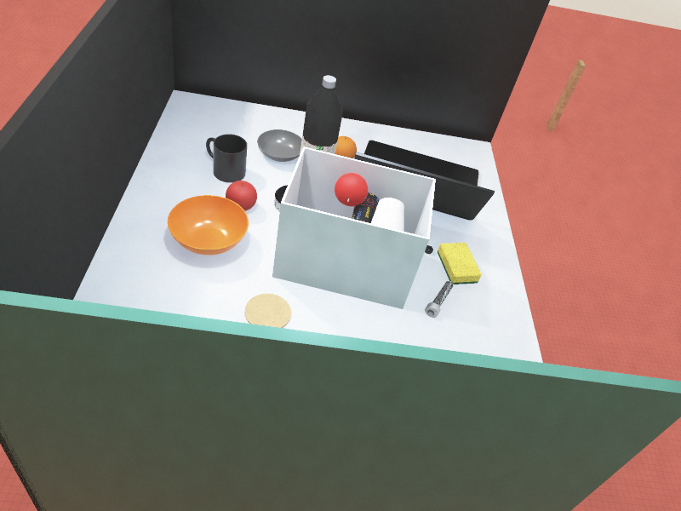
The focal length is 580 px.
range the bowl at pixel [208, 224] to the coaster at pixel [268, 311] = 0.29 m
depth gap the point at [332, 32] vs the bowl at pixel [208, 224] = 0.26 m
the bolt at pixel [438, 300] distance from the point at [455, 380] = 0.52 m
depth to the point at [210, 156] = 1.52 m
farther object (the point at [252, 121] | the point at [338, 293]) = the point at [252, 121]
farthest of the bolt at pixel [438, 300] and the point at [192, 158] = the point at [192, 158]
